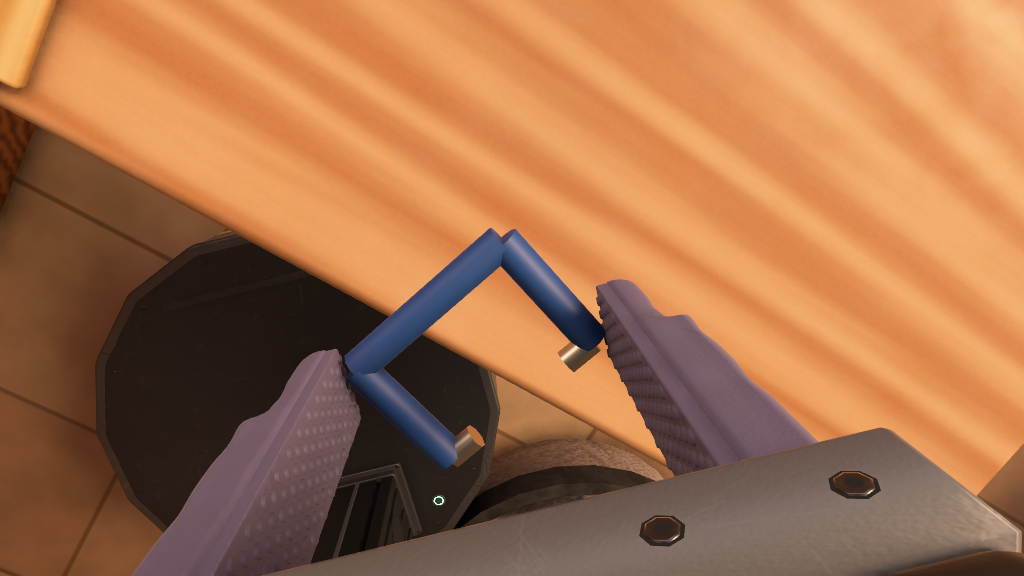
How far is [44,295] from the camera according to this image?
1.09 meters

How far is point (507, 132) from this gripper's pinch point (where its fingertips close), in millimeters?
136

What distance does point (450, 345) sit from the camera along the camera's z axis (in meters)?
0.31

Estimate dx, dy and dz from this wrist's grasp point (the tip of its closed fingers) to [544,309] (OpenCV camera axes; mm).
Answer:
(20, -13, -11)

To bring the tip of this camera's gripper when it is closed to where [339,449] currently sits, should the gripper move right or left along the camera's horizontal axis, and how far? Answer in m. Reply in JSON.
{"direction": "left", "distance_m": 0.035}

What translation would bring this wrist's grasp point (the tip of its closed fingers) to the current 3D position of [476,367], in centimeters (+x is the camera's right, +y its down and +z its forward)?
(-4.2, 9.8, 72.6)

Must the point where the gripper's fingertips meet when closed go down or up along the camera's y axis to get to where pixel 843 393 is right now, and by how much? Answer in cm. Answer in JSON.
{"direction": "down", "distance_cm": 3.8}

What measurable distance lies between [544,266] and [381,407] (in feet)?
0.20

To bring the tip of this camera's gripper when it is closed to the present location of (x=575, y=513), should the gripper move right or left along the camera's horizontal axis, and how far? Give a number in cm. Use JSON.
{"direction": "right", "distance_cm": 1.8}

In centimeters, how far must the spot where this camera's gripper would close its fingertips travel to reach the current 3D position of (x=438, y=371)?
73.8

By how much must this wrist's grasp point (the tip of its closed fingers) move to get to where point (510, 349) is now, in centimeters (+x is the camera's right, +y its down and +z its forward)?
(1.0, 1.2, 13.1)

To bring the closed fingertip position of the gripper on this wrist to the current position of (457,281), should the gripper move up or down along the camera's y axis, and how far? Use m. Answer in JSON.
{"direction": "up", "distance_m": 0.021}

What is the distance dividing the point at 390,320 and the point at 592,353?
5.8cm

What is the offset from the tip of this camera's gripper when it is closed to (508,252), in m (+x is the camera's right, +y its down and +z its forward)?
(0.010, -0.029, -0.018)

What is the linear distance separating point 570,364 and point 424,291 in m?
0.05

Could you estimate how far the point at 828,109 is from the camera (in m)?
0.29

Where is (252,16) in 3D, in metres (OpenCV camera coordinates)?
(-0.111, -0.117, 0.265)

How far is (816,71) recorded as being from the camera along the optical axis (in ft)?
0.94

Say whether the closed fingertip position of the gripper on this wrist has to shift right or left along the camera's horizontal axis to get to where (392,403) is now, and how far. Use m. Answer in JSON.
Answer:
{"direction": "left", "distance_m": 0.024}

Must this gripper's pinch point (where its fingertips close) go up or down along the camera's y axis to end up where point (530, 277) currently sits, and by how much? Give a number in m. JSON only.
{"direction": "up", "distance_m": 0.022}
